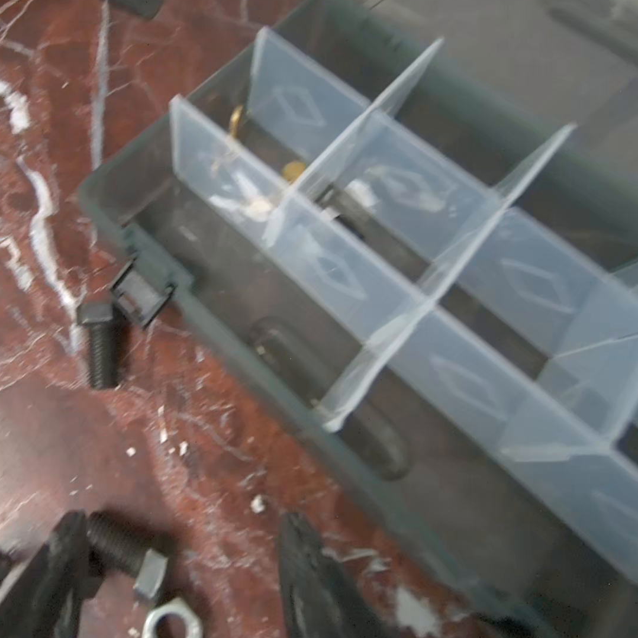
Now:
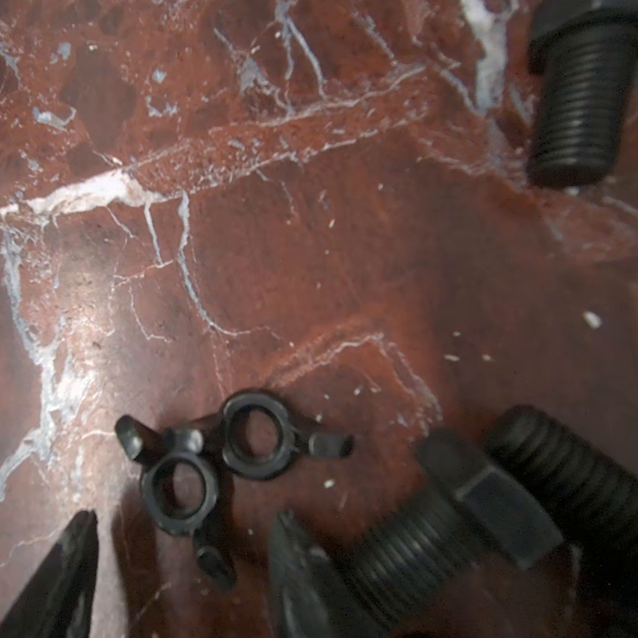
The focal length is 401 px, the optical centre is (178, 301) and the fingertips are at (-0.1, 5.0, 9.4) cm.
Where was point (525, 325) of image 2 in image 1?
[103, 463]
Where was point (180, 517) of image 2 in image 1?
out of view
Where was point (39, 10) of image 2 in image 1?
out of view
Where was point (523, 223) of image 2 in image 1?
[98, 409]
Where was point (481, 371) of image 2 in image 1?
[87, 494]
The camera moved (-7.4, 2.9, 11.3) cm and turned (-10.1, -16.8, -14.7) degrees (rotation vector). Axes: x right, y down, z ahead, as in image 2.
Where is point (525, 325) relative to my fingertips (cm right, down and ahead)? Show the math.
Same point in image 1: (103, 463)
Lens distortion: small
With the camera's turn undone = (103, 463) rotated by (10.1, 16.8, 14.7) degrees = (194, 375)
Parallax in x = 194 - 525 = -331 px
Pixels from centre = 194 - 178 = 16 px
Depth = (focal length * move right - pixels from centre * move ahead) / parallax = (401 * (-7.4) - 16 * 11.3) / (-331) = (-2967.4 - 180.8) / (-331) = -3148.2 / (-331) = 9.5 cm
Right of the camera = (x - centre x) * depth / focal length = (525 - 178) * 9.5 / 401 = 8.2 cm
Down from the camera = (y - centre y) * depth / focal length = (325 - 301) * 9.5 / 401 = 0.6 cm
From the fingertips = (right, down, depth) - fingertips = (8.2, 0.6, 9.5) - (-0.1, 5.0, 9.4) = (8.3, -4.4, 0.1) cm
Between the fingers? no
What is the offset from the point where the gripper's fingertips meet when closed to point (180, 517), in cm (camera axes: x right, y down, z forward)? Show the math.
Same point in image 1: out of view, so can't triangulate
Depth ≈ 9.8 cm
Right of the camera ≈ 0.1 cm
Down from the camera ≈ 4.9 cm
From the fingertips = (right, down, depth) - fingertips = (0.1, 4.9, 9.8) - (-0.1, 5.0, 9.4) = (0.2, -0.1, 0.4) cm
Between the fingers? yes
